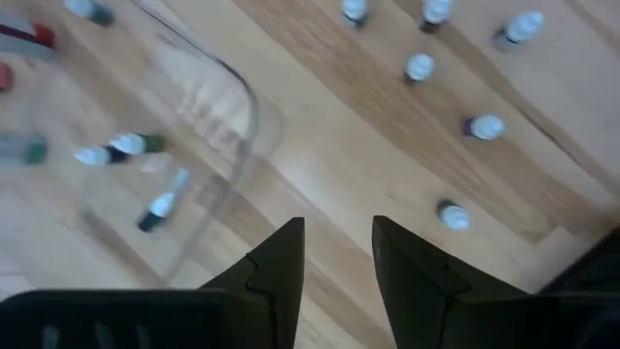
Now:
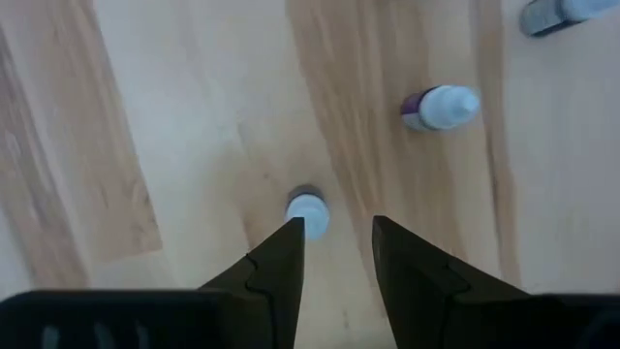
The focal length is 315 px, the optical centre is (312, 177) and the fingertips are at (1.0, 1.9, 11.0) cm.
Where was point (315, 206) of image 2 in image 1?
[457, 210]
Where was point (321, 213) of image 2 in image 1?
[463, 213]
